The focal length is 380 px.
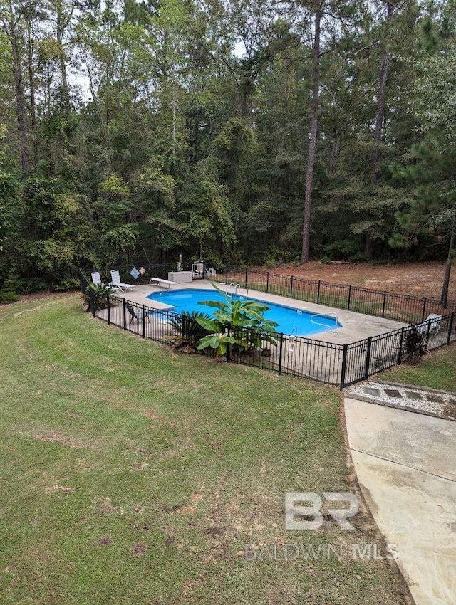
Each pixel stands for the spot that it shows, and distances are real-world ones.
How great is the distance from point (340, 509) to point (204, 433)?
2090 mm

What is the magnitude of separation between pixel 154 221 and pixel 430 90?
1210cm

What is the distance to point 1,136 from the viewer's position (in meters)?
13.1

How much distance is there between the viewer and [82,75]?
1886 cm

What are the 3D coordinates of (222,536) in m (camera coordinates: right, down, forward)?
(-0.05, 2.20, 3.52)

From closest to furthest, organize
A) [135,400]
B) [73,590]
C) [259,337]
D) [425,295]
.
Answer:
[73,590], [135,400], [259,337], [425,295]

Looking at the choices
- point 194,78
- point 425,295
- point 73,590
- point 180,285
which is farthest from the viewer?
point 194,78

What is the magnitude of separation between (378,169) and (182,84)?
12.1m

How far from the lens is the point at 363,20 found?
63.7ft

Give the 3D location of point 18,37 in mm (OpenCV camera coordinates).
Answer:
(-9300, -11804, 16688)

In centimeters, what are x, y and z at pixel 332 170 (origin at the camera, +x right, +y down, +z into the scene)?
(636, -806, 2288)

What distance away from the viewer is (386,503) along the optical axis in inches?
155

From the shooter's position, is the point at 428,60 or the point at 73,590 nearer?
the point at 73,590

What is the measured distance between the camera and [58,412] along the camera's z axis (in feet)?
19.5

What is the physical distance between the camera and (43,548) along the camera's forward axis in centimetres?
333

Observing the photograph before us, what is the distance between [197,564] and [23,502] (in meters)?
2.00

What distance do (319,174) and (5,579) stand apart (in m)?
24.2

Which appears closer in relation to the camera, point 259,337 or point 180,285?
point 259,337

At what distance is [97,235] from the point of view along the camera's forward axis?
18.0 m

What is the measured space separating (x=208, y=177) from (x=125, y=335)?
1281cm

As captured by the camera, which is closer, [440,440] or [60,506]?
[60,506]

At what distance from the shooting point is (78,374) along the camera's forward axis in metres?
7.54

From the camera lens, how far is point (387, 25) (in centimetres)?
1831
